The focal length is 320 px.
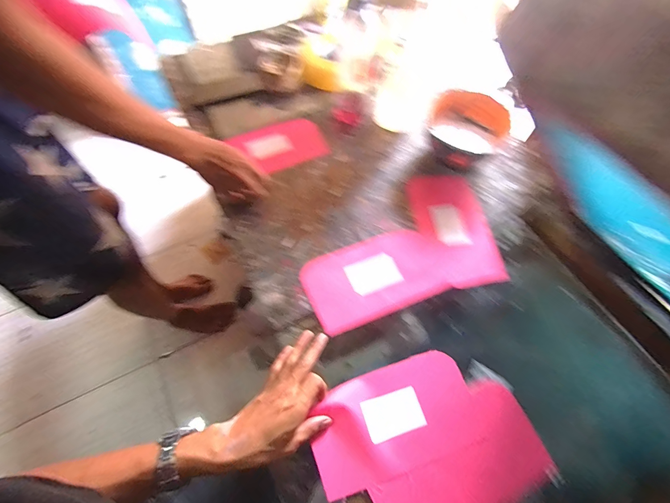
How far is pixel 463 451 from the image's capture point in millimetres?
419

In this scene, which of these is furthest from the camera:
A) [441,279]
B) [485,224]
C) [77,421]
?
[77,421]

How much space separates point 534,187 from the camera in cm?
63.9

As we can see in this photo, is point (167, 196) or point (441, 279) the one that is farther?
point (167, 196)

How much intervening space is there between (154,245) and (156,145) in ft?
2.844

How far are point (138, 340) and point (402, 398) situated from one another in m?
0.935

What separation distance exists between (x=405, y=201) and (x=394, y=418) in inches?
14.75

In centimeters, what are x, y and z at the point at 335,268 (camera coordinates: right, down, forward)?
(0.1, 2.8, 54.3)

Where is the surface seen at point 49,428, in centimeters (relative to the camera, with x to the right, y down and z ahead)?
(-80.2, 49.7, 90.4)

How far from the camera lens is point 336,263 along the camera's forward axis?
0.547 meters

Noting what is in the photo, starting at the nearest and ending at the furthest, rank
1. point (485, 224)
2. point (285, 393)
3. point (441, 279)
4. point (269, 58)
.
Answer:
point (285, 393)
point (441, 279)
point (485, 224)
point (269, 58)

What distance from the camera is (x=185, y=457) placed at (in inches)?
13.86

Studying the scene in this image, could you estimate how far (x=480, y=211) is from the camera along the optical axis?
606 mm

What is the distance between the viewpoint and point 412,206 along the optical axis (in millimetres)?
615

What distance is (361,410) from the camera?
43.8cm

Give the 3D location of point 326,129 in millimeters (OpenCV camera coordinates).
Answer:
(-17, -274, 721)

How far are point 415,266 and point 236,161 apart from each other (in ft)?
1.124

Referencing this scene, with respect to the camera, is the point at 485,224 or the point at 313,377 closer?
the point at 313,377

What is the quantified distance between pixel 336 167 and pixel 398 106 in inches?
8.13

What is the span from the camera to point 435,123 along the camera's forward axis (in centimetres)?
63.8

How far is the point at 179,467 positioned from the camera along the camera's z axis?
0.349 meters

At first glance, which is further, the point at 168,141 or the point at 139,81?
the point at 139,81

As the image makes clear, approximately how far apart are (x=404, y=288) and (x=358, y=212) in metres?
0.168
